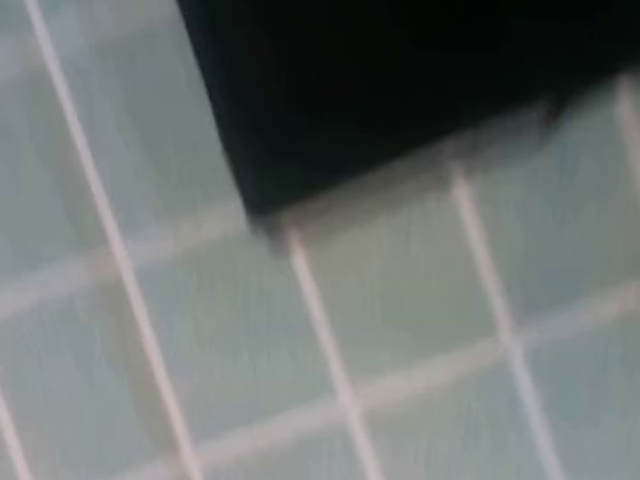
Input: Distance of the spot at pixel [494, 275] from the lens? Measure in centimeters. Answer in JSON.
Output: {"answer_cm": 26.2}
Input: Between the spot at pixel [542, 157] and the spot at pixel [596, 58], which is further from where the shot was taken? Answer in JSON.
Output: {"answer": "spot at pixel [542, 157]"}
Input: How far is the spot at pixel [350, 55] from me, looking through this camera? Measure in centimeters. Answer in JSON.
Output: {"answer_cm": 22.4}
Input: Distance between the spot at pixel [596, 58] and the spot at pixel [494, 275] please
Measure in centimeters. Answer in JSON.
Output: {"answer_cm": 6.3}
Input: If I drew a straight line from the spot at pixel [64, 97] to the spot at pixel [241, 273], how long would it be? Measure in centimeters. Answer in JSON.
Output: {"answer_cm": 6.1}
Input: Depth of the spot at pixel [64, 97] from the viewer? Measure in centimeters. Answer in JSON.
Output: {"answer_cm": 27.3}
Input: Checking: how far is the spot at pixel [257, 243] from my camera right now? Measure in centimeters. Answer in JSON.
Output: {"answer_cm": 26.6}
